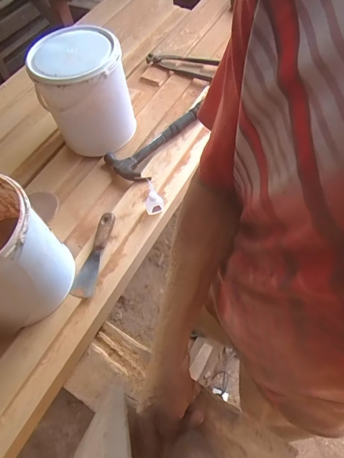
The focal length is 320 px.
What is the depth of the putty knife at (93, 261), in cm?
58.6
